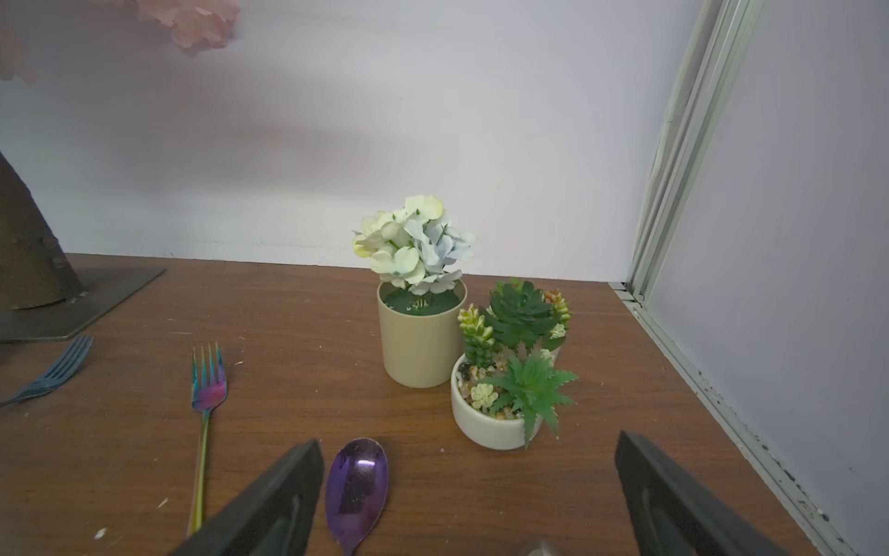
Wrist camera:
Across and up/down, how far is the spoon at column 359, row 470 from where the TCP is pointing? Left by 64 mm, down by 105 mm
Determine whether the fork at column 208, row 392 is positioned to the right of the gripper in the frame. No
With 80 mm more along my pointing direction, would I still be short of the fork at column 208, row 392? Yes
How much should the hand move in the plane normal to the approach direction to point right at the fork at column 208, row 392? Left by 213 mm, down by 111 mm
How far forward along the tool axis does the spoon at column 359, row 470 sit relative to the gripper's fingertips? About 66 mm
